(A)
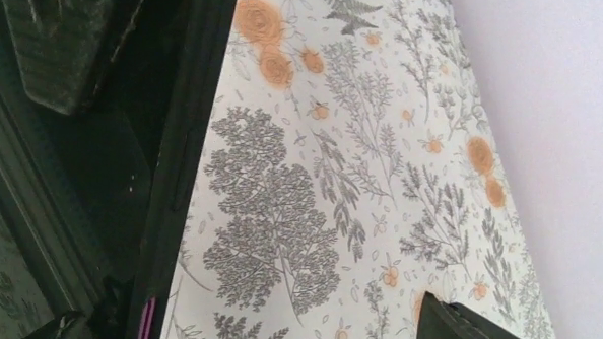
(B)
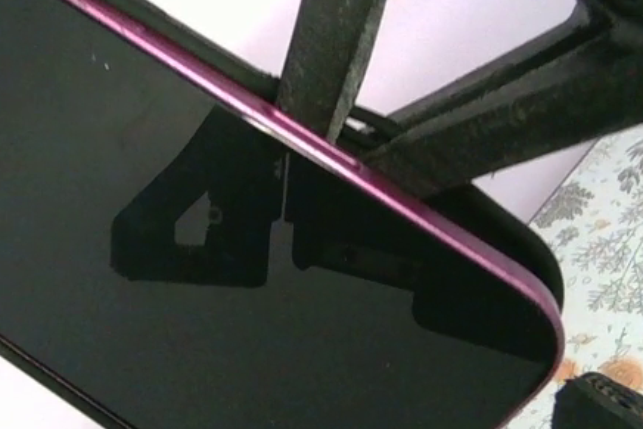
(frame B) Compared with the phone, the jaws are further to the right in the image.
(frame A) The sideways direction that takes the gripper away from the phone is right.
